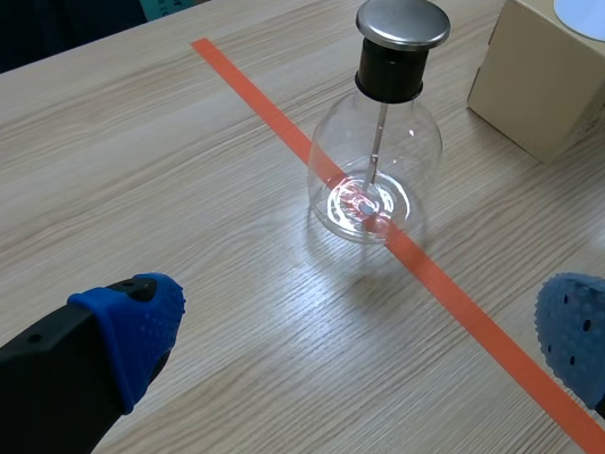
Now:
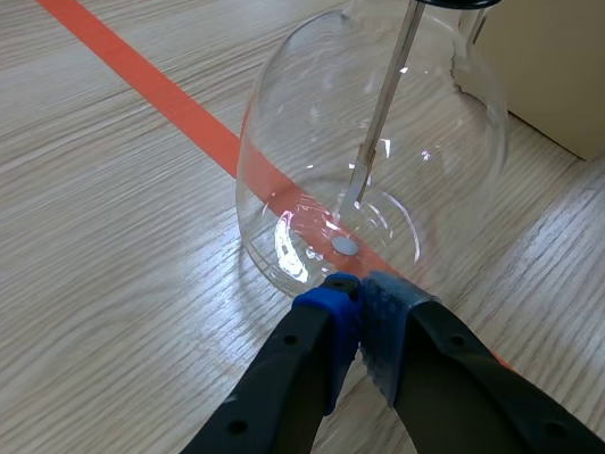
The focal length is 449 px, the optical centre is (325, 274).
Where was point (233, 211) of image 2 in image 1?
[306, 188]
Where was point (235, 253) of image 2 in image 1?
[307, 209]
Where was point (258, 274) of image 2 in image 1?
[317, 221]
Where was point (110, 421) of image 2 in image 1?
[241, 281]
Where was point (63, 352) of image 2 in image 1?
[221, 249]
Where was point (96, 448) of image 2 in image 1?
[235, 291]
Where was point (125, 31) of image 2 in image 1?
[254, 77]
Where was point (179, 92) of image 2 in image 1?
[283, 117]
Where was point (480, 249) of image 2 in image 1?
[450, 216]
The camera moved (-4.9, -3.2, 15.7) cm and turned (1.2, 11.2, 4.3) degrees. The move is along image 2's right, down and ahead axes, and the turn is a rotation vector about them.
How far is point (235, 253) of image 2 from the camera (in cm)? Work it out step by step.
In image 1: (307, 209)
Lens distortion: small
Corrected for the turn = (307, 209) rotated by (-1.2, -11.2, -4.3) degrees = (213, 222)
Disparity in y = 222 - 253 = -31 px
Pixels from centre = 222 - 274 = -52 px
Depth = (focal length * move down - pixels from centre * move ahead) / disparity = (449 * (-3.2) - (-52) * 15.7) / (-31) = (-1436.8 - (-816.4)) / (-31) = -620.4 / (-31) = 20.0 cm
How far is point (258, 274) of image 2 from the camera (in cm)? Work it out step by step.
In image 1: (317, 221)
Lens distortion: small
Corrected for the turn = (317, 221) rotated by (-1.2, -11.2, -4.3) degrees = (224, 233)
Disparity in y = 233 - 274 = -41 px
Pixels from centre = 233 - 274 = -41 px
Depth = (focal length * move down - pixels from centre * move ahead) / disparity = (449 * (-3.2) - (-41) * 15.7) / (-41) = (-1436.8 - (-643.7)) / (-41) = -793.1 / (-41) = 19.3 cm
